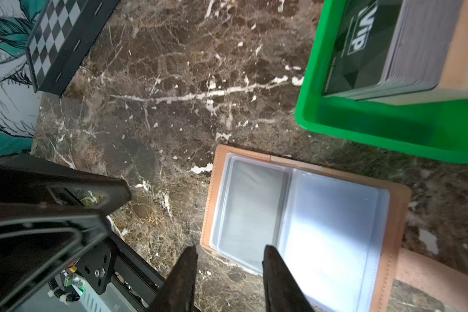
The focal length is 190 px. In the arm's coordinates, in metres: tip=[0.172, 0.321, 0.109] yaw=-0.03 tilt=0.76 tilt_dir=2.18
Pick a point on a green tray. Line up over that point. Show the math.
Green tray: pixel (445, 131)
Spot straight below the gripper: (274, 218)
Gap right in the image ≈ 0.117 m
Gap up in the image ≈ 0.065 m
Image right, in the arm's axes = (cos(yaw), sin(yaw)) = (cos(-0.03), sin(-0.03)) = (1.000, -0.030)
Image up, in the arm's axes = (-sin(yaw), cos(yaw)) = (0.030, 1.000)
Move = gap right × image right + gap up × image up = 0.117 × (1.000, -0.030) + 0.065 × (0.030, 1.000) = (0.119, 0.061) m
Goal = tip + move = (0.172, 0.321) + (0.119, 0.061) = (0.291, 0.382) m
Length of the move = √(0.119² + 0.061²) = 0.134 m
Already lined up (within 0.02 m)? 0.134 ≥ 0.02, so no
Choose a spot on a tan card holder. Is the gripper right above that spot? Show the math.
Tan card holder: pixel (401, 193)
Spot straight below the gripper: (274, 218)
Gap right in the image ≈ 0.090 m
Gap up in the image ≈ 0.025 m
Image right, in the arm's axes = (cos(yaw), sin(yaw)) = (cos(-0.03), sin(-0.03)) = (1.000, -0.030)
Image up, in the arm's axes = (-sin(yaw), cos(yaw)) = (0.030, 1.000)
Move = gap right × image right + gap up × image up = 0.090 × (1.000, -0.030) + 0.025 × (0.030, 1.000) = (0.091, 0.022) m
Goal = tip + move = (0.172, 0.321) + (0.091, 0.022) = (0.263, 0.343) m
Length of the move = √(0.091² + 0.022²) = 0.094 m
Lined up (within 0.02 m)? 0.094 ≥ 0.02, so no
